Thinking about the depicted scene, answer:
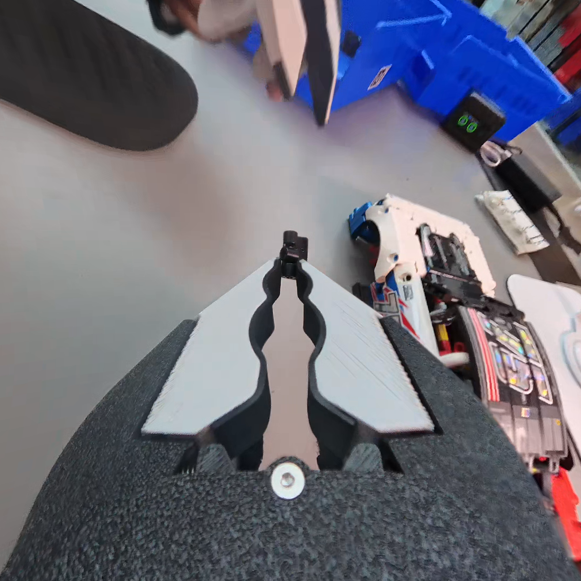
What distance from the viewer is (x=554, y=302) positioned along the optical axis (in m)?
0.368

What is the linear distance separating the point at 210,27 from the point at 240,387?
0.185 metres

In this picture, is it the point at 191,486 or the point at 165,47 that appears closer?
the point at 191,486

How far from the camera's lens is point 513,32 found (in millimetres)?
4134

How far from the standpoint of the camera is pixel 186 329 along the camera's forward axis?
0.091 meters

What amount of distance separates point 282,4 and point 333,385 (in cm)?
16.1

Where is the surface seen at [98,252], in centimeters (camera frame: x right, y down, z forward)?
(-11.8, -2.3, 18.2)

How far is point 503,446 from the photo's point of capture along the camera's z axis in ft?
0.199

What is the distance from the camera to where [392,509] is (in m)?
0.048

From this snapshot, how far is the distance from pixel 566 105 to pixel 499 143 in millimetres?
4720

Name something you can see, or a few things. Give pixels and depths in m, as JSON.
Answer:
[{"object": "grey bench", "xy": [92, 244], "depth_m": 0.183}]

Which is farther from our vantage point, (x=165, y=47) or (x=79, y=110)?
(x=165, y=47)

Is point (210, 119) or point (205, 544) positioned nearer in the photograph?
point (205, 544)

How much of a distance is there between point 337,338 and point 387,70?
47.2 cm

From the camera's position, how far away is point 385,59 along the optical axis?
0.365 metres

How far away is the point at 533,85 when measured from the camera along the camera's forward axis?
1.615ft

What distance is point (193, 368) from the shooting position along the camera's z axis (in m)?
0.078

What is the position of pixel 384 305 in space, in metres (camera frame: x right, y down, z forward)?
(0.071, 0.012, 0.224)
